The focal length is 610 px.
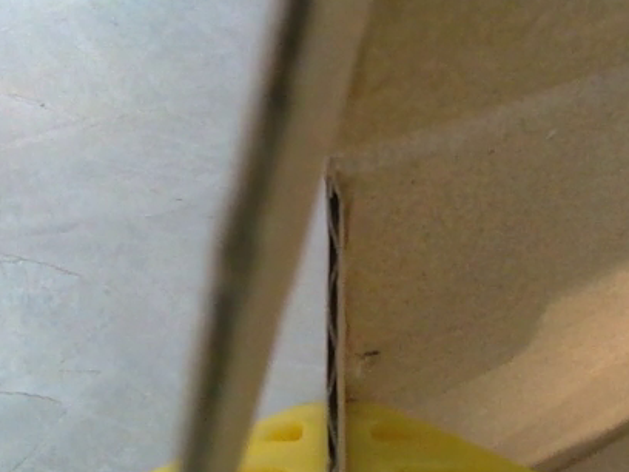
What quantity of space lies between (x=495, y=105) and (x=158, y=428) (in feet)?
0.643

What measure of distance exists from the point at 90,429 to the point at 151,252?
0.077 meters

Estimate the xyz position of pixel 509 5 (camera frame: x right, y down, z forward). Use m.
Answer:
(0.020, -0.024, 0.060)

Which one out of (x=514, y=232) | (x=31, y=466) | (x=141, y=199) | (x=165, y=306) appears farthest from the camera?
(x=141, y=199)

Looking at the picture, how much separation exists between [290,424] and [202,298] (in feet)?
0.579

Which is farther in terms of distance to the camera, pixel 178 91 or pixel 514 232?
pixel 178 91

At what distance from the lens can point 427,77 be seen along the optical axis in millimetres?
62

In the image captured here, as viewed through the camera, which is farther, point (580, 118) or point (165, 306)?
point (165, 306)

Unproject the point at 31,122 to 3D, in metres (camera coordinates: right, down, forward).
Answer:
(-0.146, -0.059, 0.314)

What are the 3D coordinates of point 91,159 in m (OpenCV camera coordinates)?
(-0.109, -0.038, 0.299)

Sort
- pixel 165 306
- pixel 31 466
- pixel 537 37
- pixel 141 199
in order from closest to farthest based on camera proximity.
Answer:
pixel 537 37 → pixel 31 466 → pixel 165 306 → pixel 141 199

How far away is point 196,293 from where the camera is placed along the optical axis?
0.256 metres

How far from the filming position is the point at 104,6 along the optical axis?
36.5cm

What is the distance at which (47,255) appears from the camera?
26.9cm

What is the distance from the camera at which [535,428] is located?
0.511 ft

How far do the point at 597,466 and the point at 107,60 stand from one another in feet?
1.010

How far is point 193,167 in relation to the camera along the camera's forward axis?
0.965 ft

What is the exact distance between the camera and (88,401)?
23.3 centimetres

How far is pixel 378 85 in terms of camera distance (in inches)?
2.38

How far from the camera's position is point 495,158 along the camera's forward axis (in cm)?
7.4

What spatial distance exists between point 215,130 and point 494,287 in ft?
0.773

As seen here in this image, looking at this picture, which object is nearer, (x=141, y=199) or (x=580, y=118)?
(x=580, y=118)

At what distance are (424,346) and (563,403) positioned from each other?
0.078m
